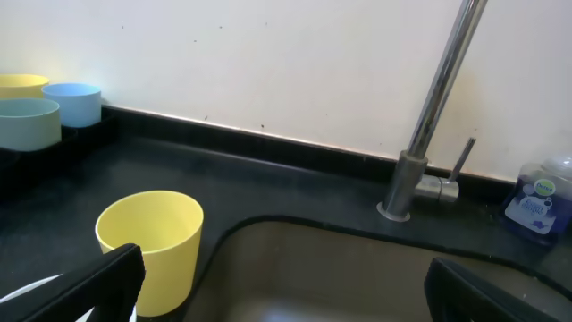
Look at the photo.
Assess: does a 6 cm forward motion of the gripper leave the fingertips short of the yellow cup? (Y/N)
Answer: Y
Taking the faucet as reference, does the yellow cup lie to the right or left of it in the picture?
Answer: left
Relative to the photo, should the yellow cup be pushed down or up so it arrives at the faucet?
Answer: up
